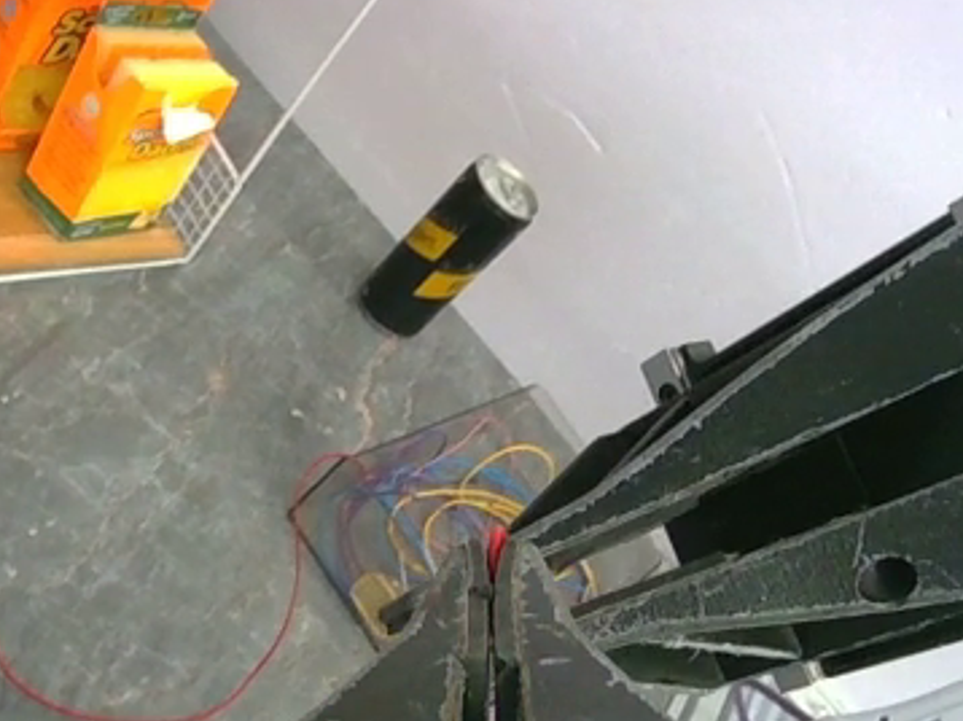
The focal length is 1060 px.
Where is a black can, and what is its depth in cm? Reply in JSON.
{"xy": [485, 203], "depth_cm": 70.3}
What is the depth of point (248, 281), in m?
0.72
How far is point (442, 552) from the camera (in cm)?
69.1
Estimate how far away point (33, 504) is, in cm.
51.9
